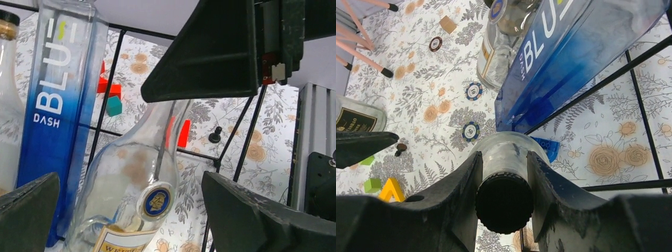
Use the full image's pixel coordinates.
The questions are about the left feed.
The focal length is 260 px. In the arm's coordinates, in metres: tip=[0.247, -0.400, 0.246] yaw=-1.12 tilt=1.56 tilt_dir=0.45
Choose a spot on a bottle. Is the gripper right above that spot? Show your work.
Bottle: at (130, 197)
Going straight down, the gripper lands at: (125, 249)
Gap right in the picture ≈ 0.003 m
Gap up in the picture ≈ 0.034 m
Picture right, in the arm's axes = (cos(yaw), sin(yaw)) = (cos(-1.12), sin(-1.12)) = (0.436, -0.900)
Picture up, in the arm's axes = (-sin(yaw), cos(yaw)) = (0.900, 0.436)
Move = gap right × picture right + gap up × picture up = 0.003 × (0.436, -0.900) + 0.034 × (0.900, 0.436) = (0.032, 0.012) m
Goal = tip + move = (0.247, -0.400) + (0.032, 0.012) = (0.279, -0.388) m
Distance to move = √(0.032² + 0.012²) = 0.034 m
Lined up (within 0.02 m)? 0.034 ≥ 0.02, so no
